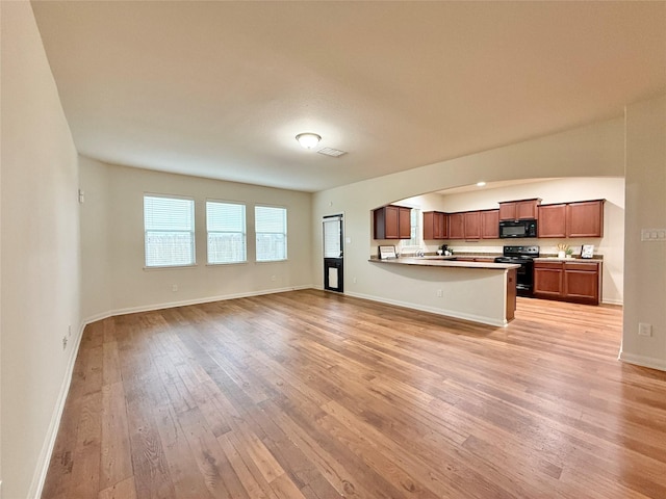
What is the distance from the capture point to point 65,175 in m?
3.04

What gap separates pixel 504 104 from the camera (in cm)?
283

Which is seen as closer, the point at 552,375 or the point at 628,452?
the point at 628,452

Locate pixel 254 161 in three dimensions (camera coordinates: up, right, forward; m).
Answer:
(1.49, -1.33, 4.73)

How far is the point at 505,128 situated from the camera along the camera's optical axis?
3424 millimetres

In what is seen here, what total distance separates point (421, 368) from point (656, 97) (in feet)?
11.7

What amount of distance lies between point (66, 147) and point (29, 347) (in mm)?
2655

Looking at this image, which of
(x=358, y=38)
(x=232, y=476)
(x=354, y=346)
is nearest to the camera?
(x=232, y=476)

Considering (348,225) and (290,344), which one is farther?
(348,225)

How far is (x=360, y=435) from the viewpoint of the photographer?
1.90 m

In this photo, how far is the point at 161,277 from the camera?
5555mm

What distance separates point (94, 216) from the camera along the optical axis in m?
4.72

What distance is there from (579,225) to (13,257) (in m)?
8.14

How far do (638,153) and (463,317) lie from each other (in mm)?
2976

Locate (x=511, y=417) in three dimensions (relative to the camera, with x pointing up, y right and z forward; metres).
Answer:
(-1.26, 1.34, 2.08)

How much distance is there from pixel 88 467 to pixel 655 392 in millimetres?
4291

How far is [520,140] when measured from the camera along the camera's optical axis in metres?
3.86

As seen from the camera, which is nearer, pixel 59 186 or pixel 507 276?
pixel 59 186

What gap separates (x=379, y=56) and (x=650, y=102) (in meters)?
2.91

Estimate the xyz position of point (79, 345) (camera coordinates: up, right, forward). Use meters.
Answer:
(-1.24, -3.26, 3.58)

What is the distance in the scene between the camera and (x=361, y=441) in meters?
1.84

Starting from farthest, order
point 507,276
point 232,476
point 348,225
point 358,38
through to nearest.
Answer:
point 348,225, point 507,276, point 358,38, point 232,476

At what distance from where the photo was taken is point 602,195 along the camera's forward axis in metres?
5.75
